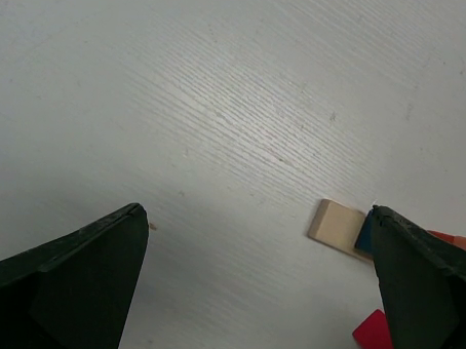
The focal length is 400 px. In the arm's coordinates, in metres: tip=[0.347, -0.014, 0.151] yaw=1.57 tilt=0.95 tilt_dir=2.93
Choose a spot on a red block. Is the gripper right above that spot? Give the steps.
Red block: at (372, 335)
Where the gripper would land: (209, 198)
Error right in the image ≈ 0.123 m
Error up in the image ≈ -0.105 m
Image right, in the arm's axes = (cos(yaw), sin(yaw)) = (cos(1.57), sin(1.57)) = (0.001, 1.000)
Image up, in the arm's axes = (-sin(yaw), cos(yaw)) = (-1.000, 0.001)
Move = error right * image right + error up * image up = 0.123 * (0.001, 1.000) + (-0.105) * (-1.000, 0.001) = (0.105, 0.123) m
New position = tip + move = (0.347, -0.014) + (0.105, 0.123) = (0.452, 0.109) m
Distance to move = sqrt(0.105^2 + 0.123^2) = 0.162 m
Lined up (within 0.02 m)? 0.162 >= 0.02, so no
